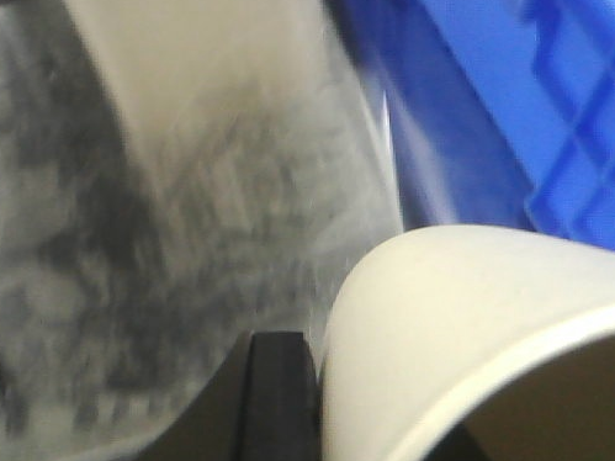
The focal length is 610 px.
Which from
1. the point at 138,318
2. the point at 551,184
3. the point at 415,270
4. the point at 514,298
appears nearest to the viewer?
the point at 514,298

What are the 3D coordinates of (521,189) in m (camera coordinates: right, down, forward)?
(0.133, -0.026, 0.373)

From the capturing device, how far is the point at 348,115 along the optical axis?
411mm

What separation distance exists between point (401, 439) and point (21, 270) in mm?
362

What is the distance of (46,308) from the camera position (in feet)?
1.206

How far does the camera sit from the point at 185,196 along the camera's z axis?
0.394 m

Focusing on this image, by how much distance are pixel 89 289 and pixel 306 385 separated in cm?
30.4

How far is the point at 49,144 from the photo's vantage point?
41.9cm

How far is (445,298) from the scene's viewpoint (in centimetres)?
9.4

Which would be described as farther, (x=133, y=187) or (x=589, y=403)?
(x=133, y=187)

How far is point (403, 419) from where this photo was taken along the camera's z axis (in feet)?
0.235

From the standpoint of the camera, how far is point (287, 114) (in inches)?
16.39

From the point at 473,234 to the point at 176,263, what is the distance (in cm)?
27.9

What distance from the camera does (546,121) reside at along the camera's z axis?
0.315 metres

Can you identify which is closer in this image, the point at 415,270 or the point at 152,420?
the point at 415,270

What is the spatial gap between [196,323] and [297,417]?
0.910ft

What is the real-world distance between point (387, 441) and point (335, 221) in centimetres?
31.0

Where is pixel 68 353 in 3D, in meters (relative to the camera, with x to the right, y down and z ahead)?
(-0.137, 0.070, 0.355)

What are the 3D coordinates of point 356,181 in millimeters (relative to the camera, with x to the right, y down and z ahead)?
(32, -31, 389)

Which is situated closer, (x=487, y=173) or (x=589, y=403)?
(x=589, y=403)

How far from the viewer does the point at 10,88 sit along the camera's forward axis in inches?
17.44

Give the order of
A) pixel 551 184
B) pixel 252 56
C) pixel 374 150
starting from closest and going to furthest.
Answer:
pixel 551 184, pixel 374 150, pixel 252 56

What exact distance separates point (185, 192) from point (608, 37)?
10.17 inches
